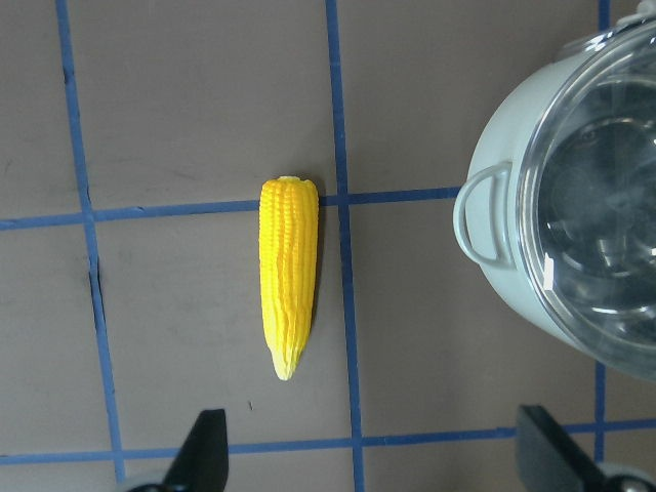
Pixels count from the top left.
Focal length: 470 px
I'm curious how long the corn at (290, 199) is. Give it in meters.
0.181 meters

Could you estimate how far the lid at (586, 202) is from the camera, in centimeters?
40.0 centimeters

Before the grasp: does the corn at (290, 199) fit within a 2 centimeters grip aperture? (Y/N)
N

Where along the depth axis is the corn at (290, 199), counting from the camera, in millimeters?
393 millimeters

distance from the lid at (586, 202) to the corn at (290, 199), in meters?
0.249 meters

